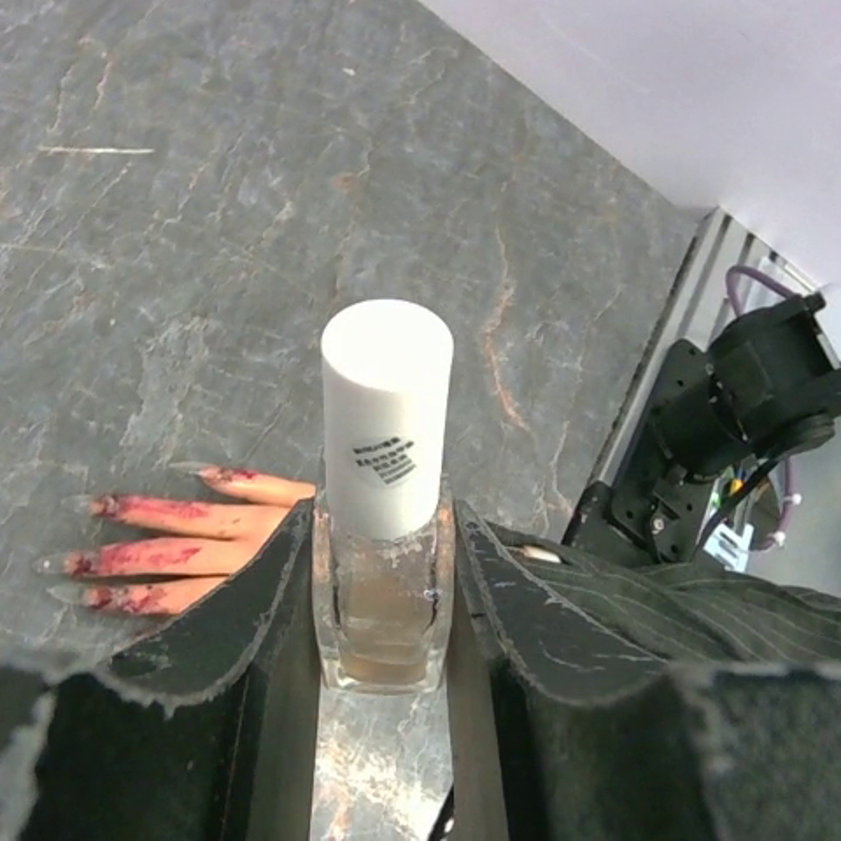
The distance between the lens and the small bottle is 10.3 centimeters.
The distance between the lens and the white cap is 8.8 centimeters.
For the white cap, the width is 1.4 centimeters.
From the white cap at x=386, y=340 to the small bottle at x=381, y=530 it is 2.9 centimeters.
